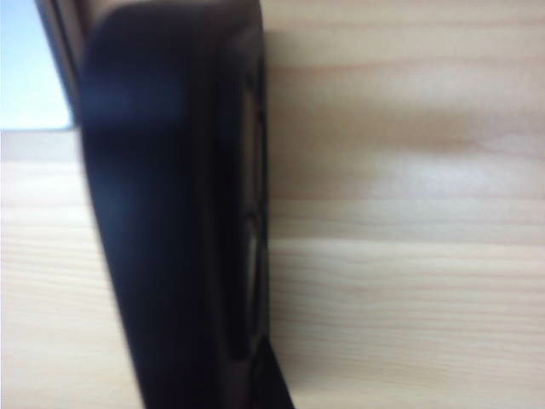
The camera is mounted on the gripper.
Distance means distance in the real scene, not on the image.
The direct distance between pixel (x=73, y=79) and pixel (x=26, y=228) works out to 0.078 m.
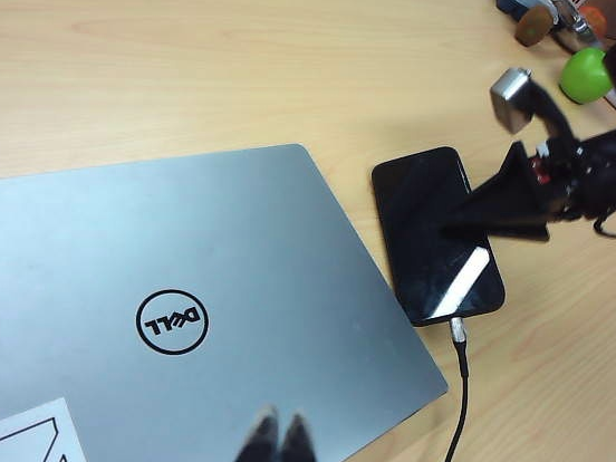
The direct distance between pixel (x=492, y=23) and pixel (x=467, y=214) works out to 0.573 m.
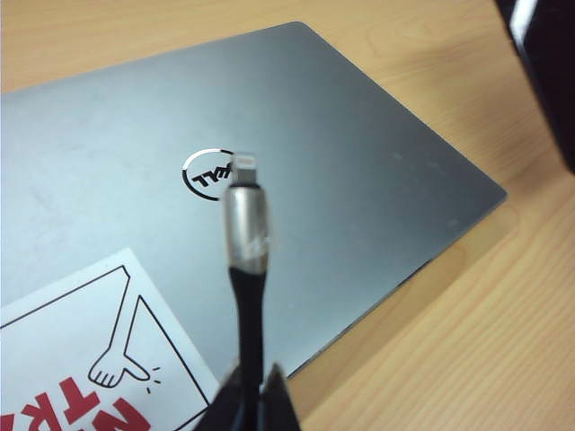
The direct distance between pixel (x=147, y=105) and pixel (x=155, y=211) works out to 0.084 m.
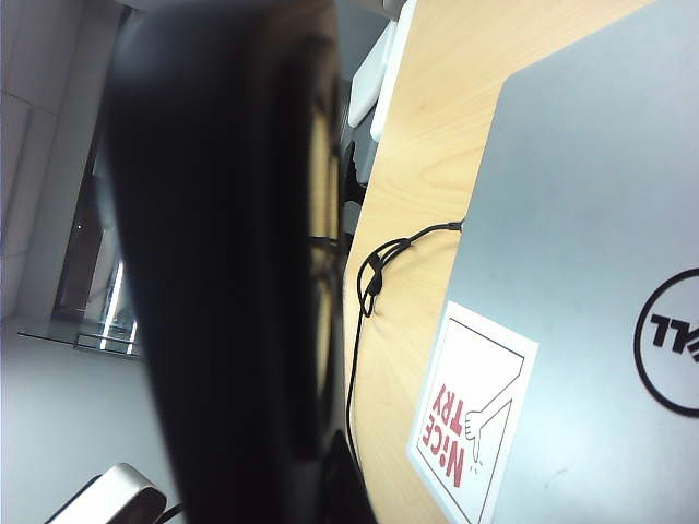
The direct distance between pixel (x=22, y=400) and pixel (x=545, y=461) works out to 4.147 m.
